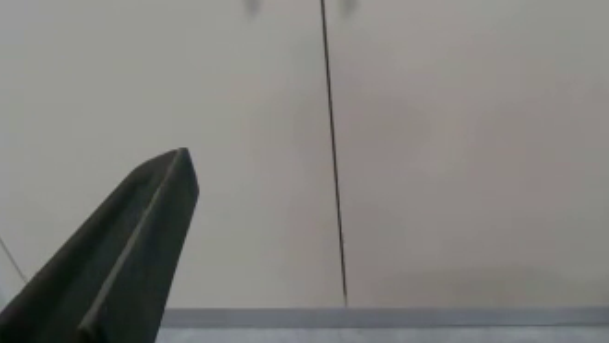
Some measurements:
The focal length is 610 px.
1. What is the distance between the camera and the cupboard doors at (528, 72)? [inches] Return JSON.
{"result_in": 20.1}
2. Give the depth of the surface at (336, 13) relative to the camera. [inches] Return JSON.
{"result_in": 19.3}
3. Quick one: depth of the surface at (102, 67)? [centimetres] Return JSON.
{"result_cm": 53.6}
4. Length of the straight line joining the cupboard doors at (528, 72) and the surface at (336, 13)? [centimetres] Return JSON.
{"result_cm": 17.6}
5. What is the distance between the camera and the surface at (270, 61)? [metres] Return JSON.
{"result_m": 0.521}
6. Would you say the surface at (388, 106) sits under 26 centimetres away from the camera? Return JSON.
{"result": false}
